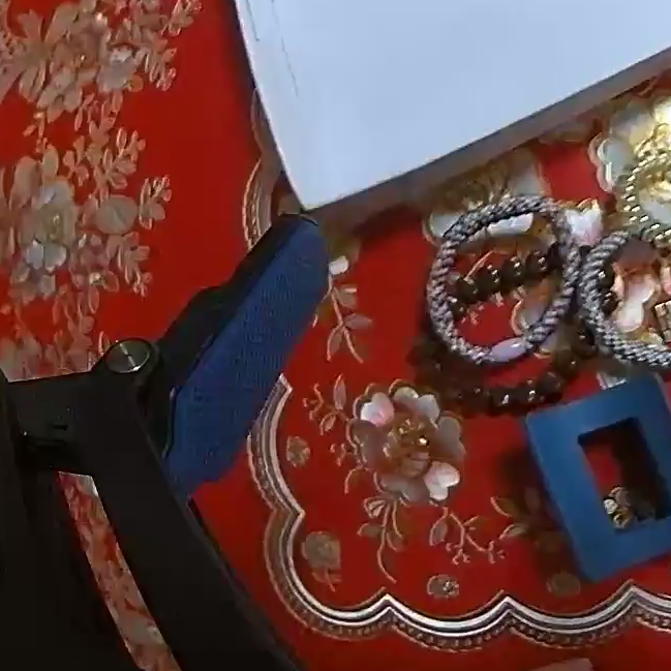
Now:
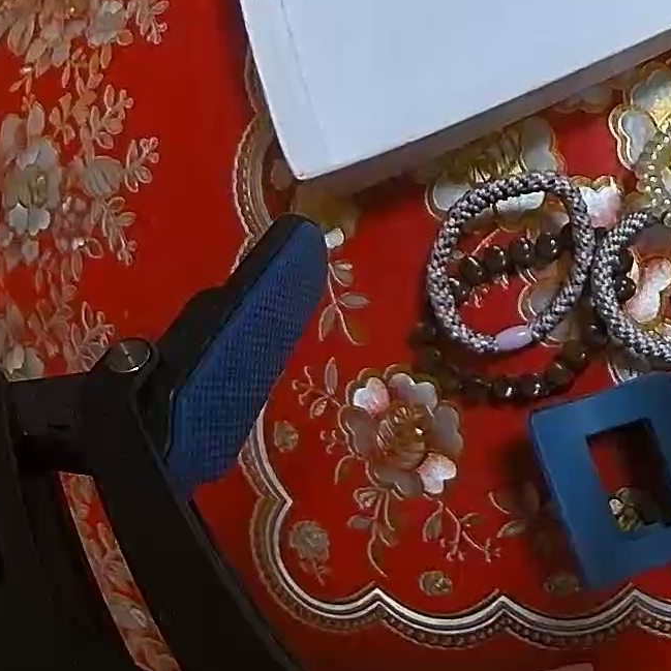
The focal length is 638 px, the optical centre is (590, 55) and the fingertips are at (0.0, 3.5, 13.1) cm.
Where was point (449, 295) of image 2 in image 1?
[447, 311]
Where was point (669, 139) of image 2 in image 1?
[645, 162]
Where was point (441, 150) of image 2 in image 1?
[436, 180]
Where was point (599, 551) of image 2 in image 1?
[595, 548]
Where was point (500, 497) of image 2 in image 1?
[502, 501]
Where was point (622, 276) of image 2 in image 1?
[607, 289]
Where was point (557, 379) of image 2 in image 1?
[550, 387]
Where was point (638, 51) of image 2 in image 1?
[615, 82]
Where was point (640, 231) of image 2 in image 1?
[621, 247]
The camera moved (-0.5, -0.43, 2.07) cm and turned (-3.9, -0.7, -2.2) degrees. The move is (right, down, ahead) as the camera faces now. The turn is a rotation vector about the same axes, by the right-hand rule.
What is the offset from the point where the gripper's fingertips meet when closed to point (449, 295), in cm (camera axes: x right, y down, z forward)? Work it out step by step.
Match in image 1: (447, 311)
Lens distortion: too large to triangulate
Depth by eye ≈ 19.6 cm
Right of the camera ≈ -4.7 cm
Down from the camera ≈ 7.9 cm
From the fingertips = (right, down, depth) - fingertips = (-4.7, 7.9, 19.6) - (0.0, 3.5, 13.1) = (-4.7, 4.4, 6.5) cm
Between the fingers? no
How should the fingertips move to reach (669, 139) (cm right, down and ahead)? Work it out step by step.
Match in image 1: (645, 162)
Lens distortion: small
With the camera's turn undone = (645, 162) rotated by (3.9, 0.7, 2.2) degrees = (649, 120)
Parallax in x = 649 - 669 = -20 px
Pixels from centre = 649 - 590 = 59 px
Depth = (focal length × move right - pixels from centre × move ahead) / parallax = (638 × (-0.5) - 59 × 2.07) / (-20) = (-319 - 122.13) / (-20) = -441.13 / (-20) = 22.1 cm
Right of the camera = (x - centre x) × depth / focal length = (669 - 590) × 22.1 / 638 = 2.7 cm
Down from the camera = (y - centre y) × depth / focal length = (139 - 55) × 22.1 / 638 = 2.9 cm
From the fingertips = (right, down, depth) - fingertips = (2.7, 2.9, 22.1) - (0.0, 3.5, 13.1) = (2.7, -0.6, 9.0) cm
Between the fingers? no
